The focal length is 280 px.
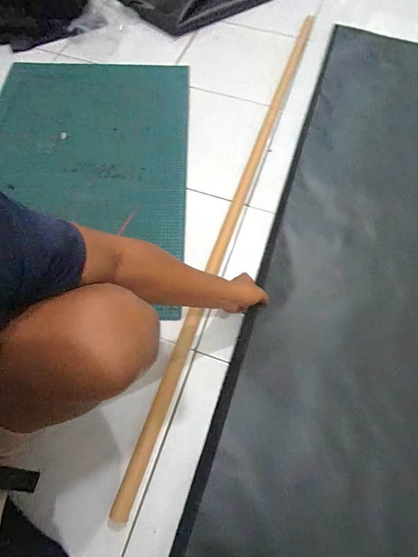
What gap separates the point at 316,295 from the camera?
0.646m

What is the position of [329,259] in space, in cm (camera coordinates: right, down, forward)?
(28.7, -4.6, 68.0)

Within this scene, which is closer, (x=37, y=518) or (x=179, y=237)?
(x=37, y=518)

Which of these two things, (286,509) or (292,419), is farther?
(292,419)

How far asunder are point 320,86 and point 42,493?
1244 millimetres

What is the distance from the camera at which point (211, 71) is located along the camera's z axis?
1007 millimetres

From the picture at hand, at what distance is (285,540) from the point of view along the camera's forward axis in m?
0.468

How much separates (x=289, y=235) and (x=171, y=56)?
2.671 ft

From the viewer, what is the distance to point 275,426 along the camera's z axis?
1.859 feet

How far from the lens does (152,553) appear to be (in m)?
0.468

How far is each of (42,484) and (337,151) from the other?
1028 mm

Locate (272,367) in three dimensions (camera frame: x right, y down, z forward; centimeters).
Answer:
(13.3, 18.8, 59.9)

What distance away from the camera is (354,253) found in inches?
27.12

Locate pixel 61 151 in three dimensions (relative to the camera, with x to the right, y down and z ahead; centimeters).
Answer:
(-43.5, -37.5, 84.0)

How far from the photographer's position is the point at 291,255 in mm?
679

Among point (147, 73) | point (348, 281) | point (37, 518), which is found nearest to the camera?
point (37, 518)

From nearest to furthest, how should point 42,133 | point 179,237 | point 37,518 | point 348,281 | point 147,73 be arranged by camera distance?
point 37,518 < point 348,281 < point 179,237 < point 42,133 < point 147,73

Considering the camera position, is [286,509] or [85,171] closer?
[286,509]

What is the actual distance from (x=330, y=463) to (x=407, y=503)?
0.127 metres

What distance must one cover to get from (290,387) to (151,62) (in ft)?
3.742

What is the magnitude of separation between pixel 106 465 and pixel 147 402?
0.121 meters

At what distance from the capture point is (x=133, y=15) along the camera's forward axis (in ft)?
3.533

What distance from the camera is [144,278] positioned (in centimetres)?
39.7
